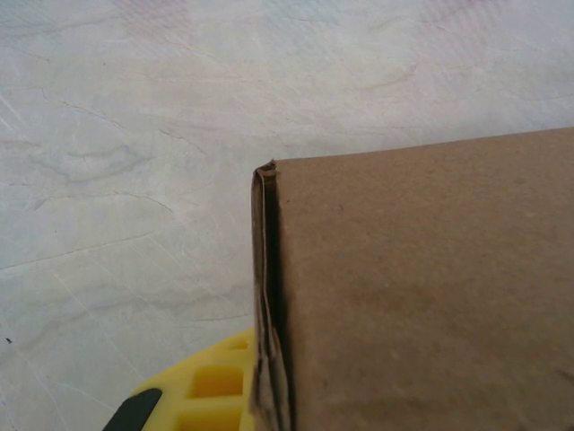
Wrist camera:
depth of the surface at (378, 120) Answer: around 11.1 inches
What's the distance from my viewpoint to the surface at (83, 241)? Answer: around 9.2 inches
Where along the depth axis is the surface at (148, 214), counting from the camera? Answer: around 9.6 inches
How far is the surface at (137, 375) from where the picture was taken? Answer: around 7.4 inches
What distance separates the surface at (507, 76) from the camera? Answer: around 11.9 inches
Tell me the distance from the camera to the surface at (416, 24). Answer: around 13.7 inches
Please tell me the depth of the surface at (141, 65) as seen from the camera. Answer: around 13.1 inches
